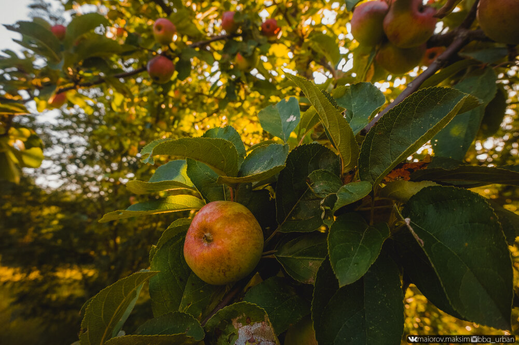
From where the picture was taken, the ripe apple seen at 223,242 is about 25 centimetres away.
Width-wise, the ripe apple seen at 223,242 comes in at 7 centimetres.
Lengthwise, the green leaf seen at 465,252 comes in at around 9 centimetres.
